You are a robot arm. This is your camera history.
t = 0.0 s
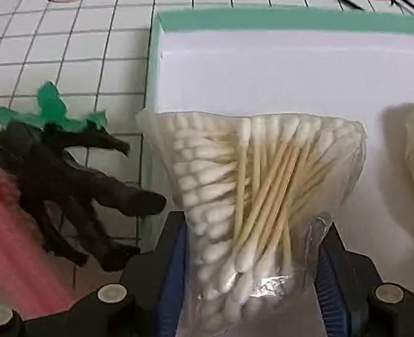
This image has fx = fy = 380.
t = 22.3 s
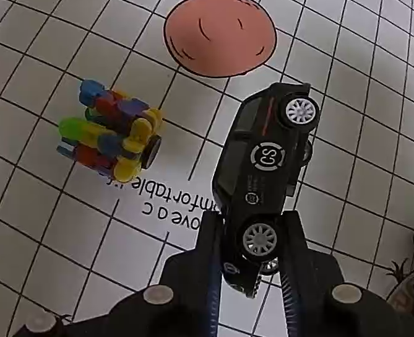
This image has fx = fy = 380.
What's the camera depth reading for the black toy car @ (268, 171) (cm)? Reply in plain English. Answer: Looking through the camera, the black toy car @ (268, 171) is about 10.8 cm away.
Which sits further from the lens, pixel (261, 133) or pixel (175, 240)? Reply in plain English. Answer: In this photo, of pixel (175, 240) and pixel (261, 133), the more distant one is pixel (175, 240).
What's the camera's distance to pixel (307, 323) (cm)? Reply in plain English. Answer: Seen from the camera, pixel (307, 323) lies at a depth of 7.3 cm.
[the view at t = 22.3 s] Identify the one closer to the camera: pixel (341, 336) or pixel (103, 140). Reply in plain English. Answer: Between pixel (341, 336) and pixel (103, 140), the lens is nearest to pixel (341, 336).
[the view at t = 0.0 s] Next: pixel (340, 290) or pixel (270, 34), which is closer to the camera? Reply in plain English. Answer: Between pixel (340, 290) and pixel (270, 34), the one that comes first in depth is pixel (340, 290).
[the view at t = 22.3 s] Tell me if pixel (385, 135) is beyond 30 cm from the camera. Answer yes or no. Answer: no
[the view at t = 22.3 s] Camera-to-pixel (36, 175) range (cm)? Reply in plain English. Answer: Measured from the camera, pixel (36, 175) is 17.1 cm away.
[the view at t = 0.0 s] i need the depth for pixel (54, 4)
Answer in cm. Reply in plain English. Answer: Pixel (54, 4) lies at roughly 24.5 cm from the camera.
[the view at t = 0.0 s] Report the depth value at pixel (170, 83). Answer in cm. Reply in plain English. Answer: From the lens, pixel (170, 83) is about 20.6 cm away.
